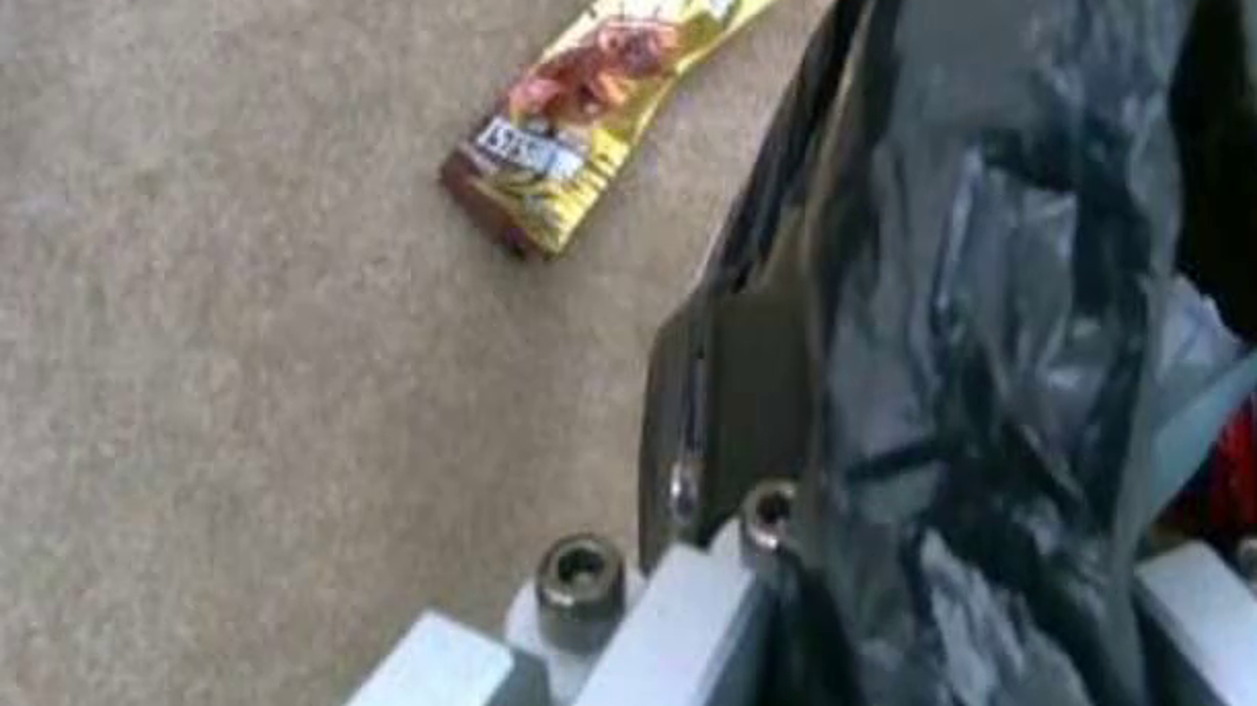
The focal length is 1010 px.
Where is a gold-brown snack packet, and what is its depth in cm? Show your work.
Location: (553, 140)
Edges: (567, 30), (657, 109)
Apparent size = √((657 − 567)² + (109 − 30)²) = 120 px
True size ≈ 6.3 cm
Distance from the camera = focal length × true size ÷ apparent size = 1010 × 6.3 ÷ 120 = 53.0 cm
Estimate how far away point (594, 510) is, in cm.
49.6
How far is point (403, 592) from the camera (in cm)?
46.1
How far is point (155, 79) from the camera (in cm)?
49.8
